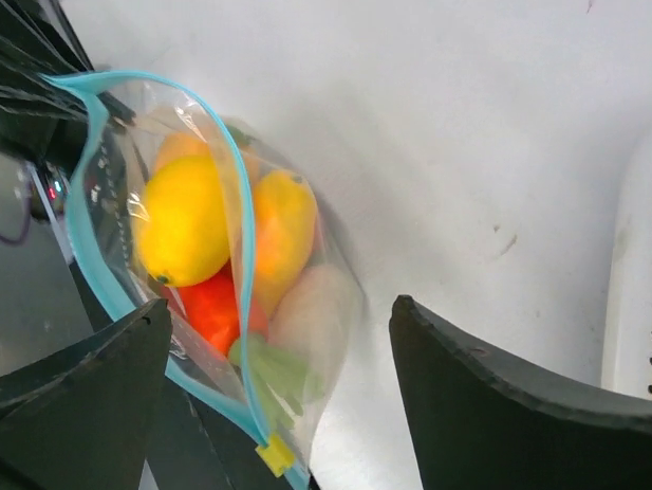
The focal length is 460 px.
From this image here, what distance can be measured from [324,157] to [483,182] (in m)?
0.143

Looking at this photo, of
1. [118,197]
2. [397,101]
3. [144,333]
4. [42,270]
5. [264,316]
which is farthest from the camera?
[42,270]

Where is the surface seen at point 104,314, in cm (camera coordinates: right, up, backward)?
(-23.5, -7.3, -45.8)

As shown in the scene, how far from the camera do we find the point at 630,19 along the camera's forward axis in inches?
15.63

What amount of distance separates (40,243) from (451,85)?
18.95 inches

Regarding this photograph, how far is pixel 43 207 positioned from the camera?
1.714 feet

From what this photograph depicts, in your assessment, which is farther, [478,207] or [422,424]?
[478,207]

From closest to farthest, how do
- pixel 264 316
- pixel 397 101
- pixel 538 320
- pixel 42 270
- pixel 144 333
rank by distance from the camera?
pixel 144 333, pixel 264 316, pixel 538 320, pixel 397 101, pixel 42 270

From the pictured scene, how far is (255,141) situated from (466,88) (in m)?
0.204

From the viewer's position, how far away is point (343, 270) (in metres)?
0.399

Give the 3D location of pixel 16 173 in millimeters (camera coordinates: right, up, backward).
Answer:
(-401, 94, -551)

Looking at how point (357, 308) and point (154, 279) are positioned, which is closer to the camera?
point (154, 279)

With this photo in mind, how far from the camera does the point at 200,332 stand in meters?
0.244

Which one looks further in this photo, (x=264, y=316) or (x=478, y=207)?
(x=478, y=207)

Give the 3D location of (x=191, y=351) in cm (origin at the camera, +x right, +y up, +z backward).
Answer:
(-6.9, -5.4, -22.4)

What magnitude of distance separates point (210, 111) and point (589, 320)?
30.4 centimetres

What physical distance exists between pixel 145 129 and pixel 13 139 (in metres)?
0.285

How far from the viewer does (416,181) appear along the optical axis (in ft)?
1.339

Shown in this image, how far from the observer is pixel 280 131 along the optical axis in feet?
1.504

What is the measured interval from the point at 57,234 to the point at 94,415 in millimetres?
502

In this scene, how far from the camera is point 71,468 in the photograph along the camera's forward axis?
7.4 centimetres

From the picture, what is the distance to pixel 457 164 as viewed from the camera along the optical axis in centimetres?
40.3

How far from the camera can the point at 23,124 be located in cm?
41.1
